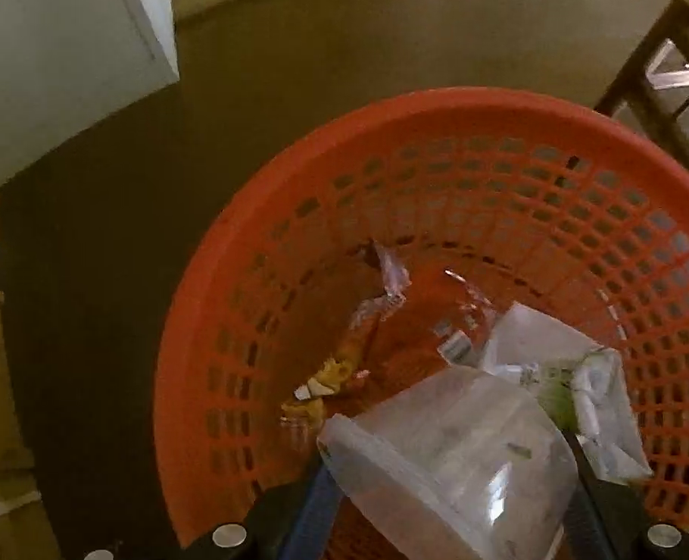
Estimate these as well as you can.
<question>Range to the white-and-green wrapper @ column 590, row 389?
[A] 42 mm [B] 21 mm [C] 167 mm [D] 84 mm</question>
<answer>[C]</answer>
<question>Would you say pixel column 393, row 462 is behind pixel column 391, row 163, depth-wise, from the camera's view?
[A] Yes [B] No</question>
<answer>[B]</answer>
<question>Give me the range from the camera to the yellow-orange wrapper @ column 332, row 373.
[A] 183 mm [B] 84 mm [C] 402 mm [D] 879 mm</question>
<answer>[A]</answer>
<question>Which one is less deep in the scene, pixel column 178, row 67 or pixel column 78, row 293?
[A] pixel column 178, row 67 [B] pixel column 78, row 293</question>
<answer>[B]</answer>
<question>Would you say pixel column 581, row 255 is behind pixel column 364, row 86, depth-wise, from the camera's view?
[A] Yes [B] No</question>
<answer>[B]</answer>
